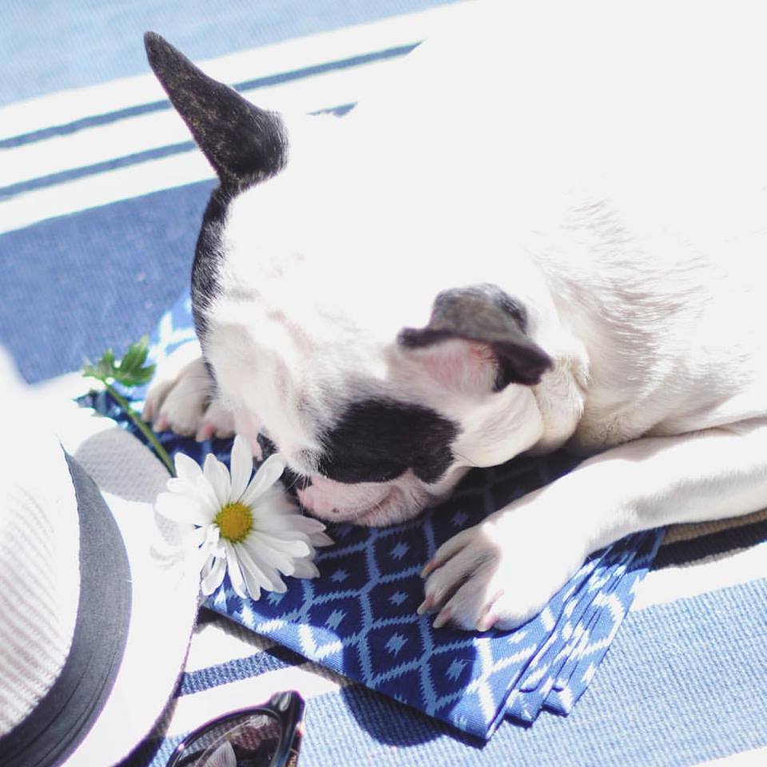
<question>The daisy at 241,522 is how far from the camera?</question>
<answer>0.708 m</answer>
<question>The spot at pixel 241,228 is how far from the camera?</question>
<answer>0.637 m</answer>
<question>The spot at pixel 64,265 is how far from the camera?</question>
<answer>0.918 m</answer>
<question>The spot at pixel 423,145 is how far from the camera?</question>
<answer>0.644 m</answer>
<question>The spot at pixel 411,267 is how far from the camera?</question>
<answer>0.610 m</answer>
